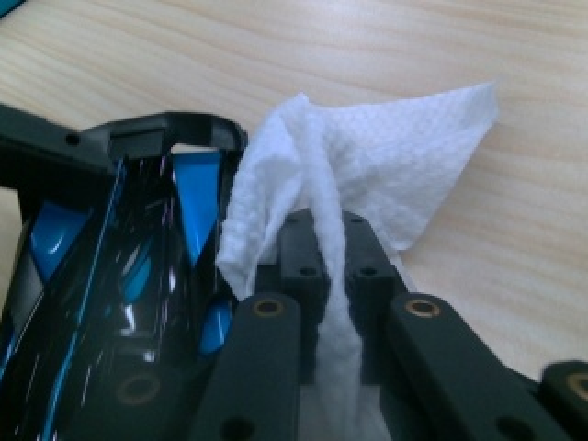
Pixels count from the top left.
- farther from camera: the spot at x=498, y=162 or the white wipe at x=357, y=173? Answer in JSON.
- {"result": "spot at x=498, y=162"}
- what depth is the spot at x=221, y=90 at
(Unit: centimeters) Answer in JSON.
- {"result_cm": 15.8}
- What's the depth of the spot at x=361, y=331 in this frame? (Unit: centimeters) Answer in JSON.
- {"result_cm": 7.1}
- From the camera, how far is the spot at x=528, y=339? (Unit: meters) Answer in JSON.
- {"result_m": 0.097}
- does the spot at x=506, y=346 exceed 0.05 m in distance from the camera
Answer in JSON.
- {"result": true}
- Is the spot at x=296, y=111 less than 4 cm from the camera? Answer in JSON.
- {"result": false}
